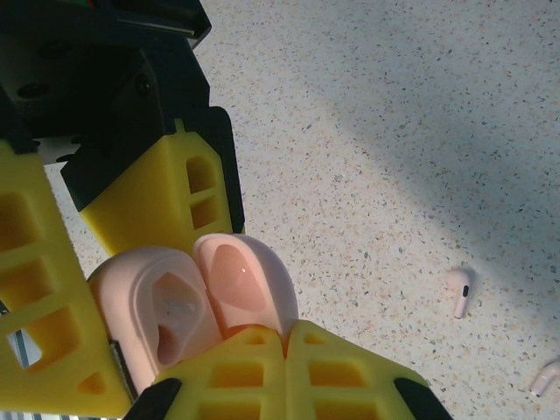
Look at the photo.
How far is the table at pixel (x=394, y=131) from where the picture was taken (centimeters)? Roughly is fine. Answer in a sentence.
It's about 30 centimetres away.

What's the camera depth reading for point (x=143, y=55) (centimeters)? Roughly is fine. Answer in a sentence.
I'd say 8 centimetres.

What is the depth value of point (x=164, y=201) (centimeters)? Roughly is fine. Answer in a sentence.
The depth is 9 centimetres.

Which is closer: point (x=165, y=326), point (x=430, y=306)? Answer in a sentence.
Point (x=165, y=326) is in front.

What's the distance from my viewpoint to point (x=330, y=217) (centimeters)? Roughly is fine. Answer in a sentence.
The depth is 29 centimetres.

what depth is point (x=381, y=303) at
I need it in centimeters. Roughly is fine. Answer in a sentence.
Its depth is about 26 centimetres.

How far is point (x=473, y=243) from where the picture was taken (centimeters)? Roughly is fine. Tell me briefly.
Roughly 25 centimetres from the viewpoint.

